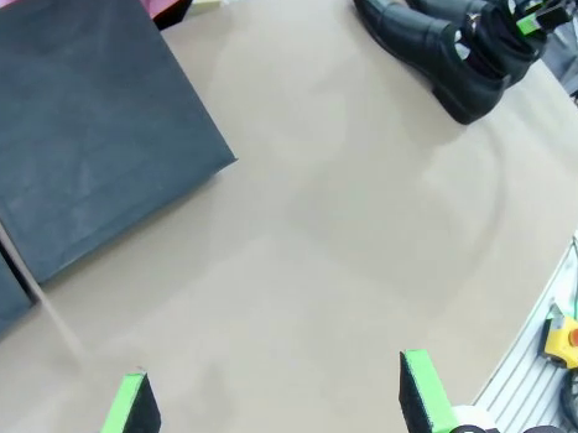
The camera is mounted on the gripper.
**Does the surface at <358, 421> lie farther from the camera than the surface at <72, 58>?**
Yes.

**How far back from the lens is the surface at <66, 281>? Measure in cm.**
~39.2 cm.

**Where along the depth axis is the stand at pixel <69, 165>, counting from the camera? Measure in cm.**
~35.4 cm.

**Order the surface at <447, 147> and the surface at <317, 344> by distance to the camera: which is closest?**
The surface at <317, 344>.

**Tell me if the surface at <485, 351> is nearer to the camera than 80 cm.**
Yes.

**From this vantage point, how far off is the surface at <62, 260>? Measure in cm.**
~34.1 cm.

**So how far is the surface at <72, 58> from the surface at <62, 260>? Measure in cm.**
~18.4 cm.

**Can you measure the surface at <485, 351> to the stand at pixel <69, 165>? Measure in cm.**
~51.9 cm.

